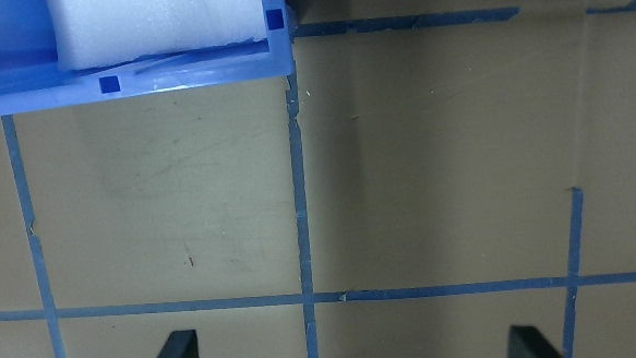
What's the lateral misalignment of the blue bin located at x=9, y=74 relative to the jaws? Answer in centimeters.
It's 21.1 cm left.
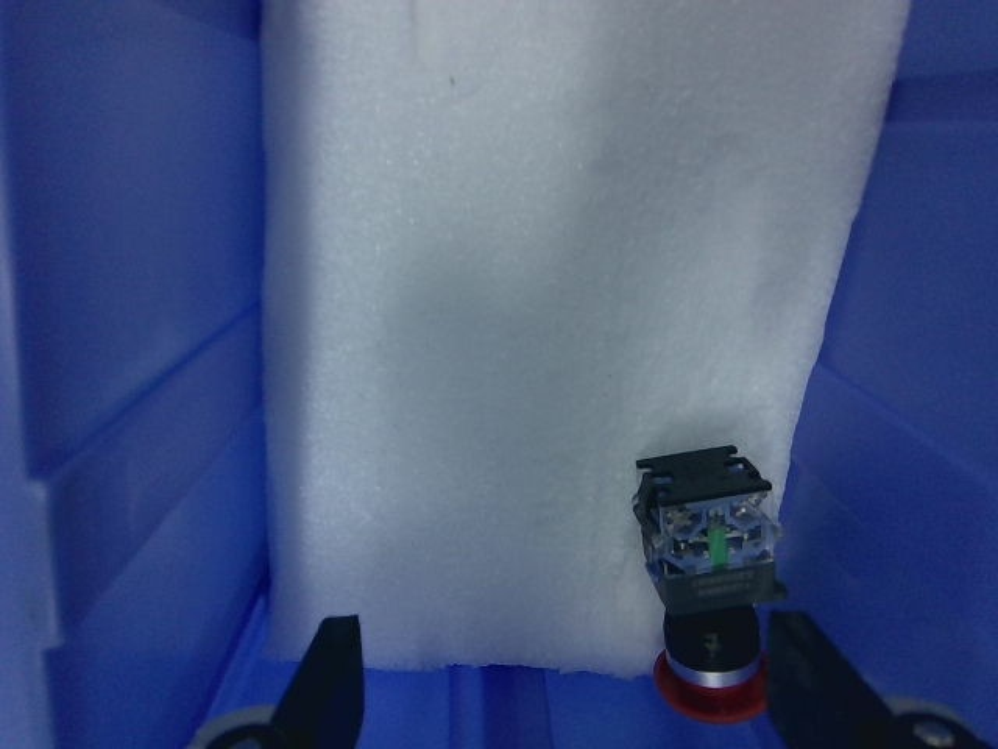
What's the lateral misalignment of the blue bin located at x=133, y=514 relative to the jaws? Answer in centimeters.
It's 9.5 cm left.
